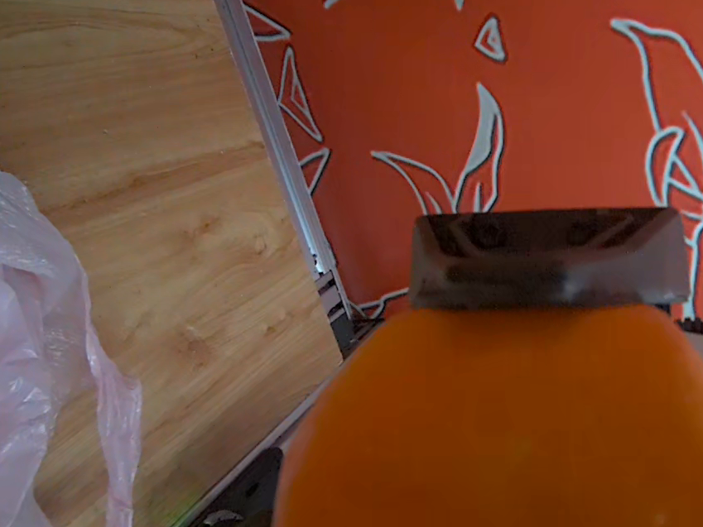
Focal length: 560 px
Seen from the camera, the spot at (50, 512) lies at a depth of 484 millimeters.
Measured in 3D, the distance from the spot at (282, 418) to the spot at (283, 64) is 384 millimeters.
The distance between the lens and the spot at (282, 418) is 641 millimeters.
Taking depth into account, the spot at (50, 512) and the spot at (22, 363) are 135 millimeters apart.
